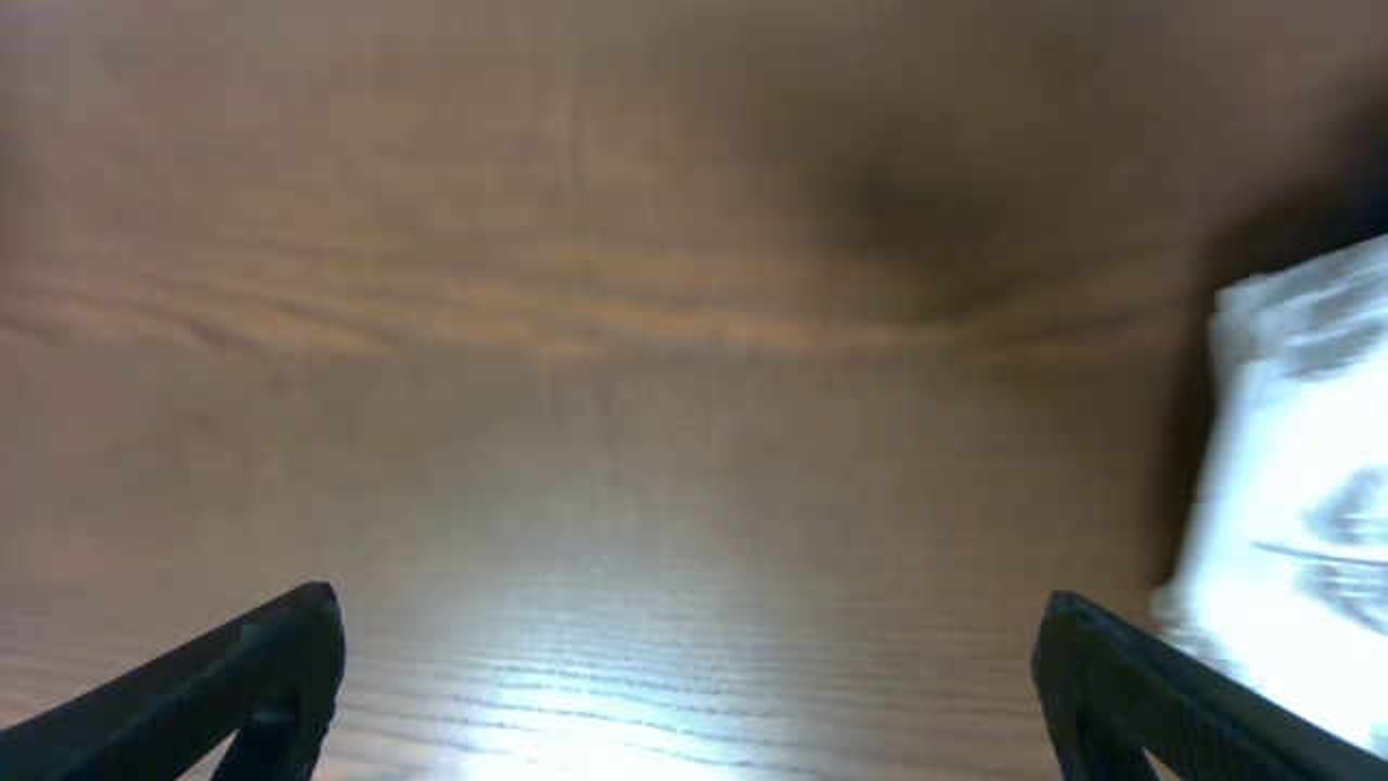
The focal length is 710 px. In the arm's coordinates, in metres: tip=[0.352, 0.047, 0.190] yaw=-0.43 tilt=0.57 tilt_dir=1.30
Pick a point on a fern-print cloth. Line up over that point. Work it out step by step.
Fern-print cloth: pixel (1269, 606)
Where the gripper would land: (738, 538)
Offset right in the picture ≈ 0.177 m
Offset up in the picture ≈ -0.018 m
Picture right, in the arm's axes = (cos(yaw), sin(yaw)) = (cos(-0.43), sin(-0.43)) = (0.909, -0.417)
Picture up, in the arm's axes = (-sin(yaw), cos(yaw)) = (0.417, 0.909)
Move = offset right × picture right + offset up × picture up = 0.177 × (0.909, -0.417) + (-0.018) × (0.417, 0.909) = (0.153, -0.090) m
New position = tip + move = (0.352, 0.047) + (0.153, -0.090) = (0.505, -0.043) m
Length of the move = √(0.153² + (-0.090)²) = 0.178 m
Lined up to begin with (within 0.02 m)? 0.178 ≥ 0.02, so no
